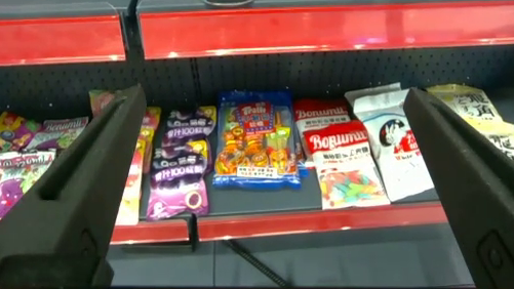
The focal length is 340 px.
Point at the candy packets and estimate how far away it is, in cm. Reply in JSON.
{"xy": [252, 137], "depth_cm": 67.5}
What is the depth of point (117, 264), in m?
0.908
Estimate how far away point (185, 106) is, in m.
0.765
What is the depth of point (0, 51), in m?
0.303
